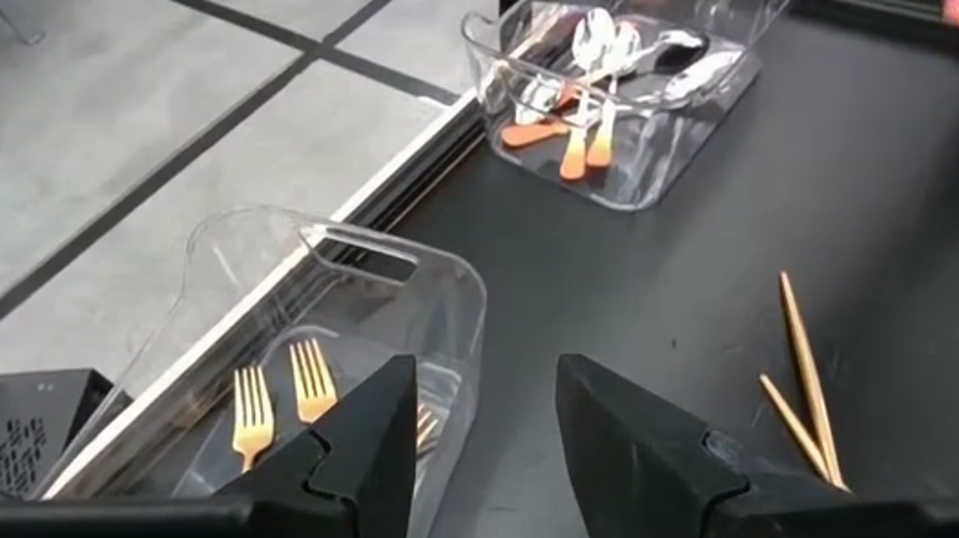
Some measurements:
Q: Estimate the distance between the fingertips and the slim gold stick at (x=806, y=365).
(A) 17.3 centimeters (B) 31.1 centimeters (C) 55.9 centimeters
A: (B) 31.1 centimeters
Q: Are my fingertips within 10 centimeters of the gold utensil at (x=252, y=400)?
(A) Yes (B) No
A: (B) No
